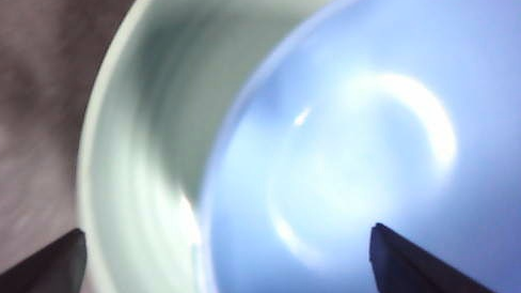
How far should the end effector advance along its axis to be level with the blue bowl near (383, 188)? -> Still 6.1 centimetres.
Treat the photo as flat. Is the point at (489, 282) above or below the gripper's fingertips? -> In the photo, the point at (489, 282) is below the gripper's fingertips.
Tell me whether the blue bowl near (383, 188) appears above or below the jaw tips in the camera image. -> The blue bowl near (383, 188) appears above the jaw tips in the camera image.
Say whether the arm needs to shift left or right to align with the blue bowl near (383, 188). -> Right.
